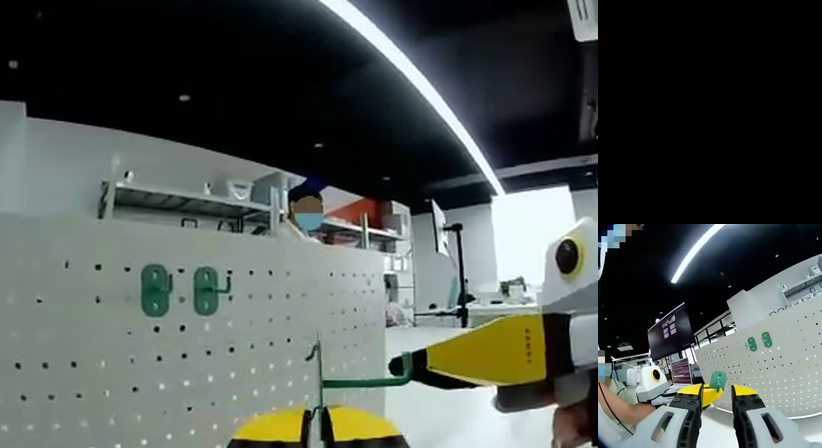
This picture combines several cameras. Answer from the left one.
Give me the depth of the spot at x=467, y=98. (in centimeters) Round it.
Approximately 269cm.
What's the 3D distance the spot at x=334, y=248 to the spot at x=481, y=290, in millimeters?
approx 3798mm
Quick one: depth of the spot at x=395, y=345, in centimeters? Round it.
Its depth is about 142cm.
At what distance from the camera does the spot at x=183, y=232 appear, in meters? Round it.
Close to 0.26m.
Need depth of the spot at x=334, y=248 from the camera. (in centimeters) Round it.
The spot at x=334, y=248 sits about 41cm away.
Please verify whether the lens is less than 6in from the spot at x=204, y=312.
No
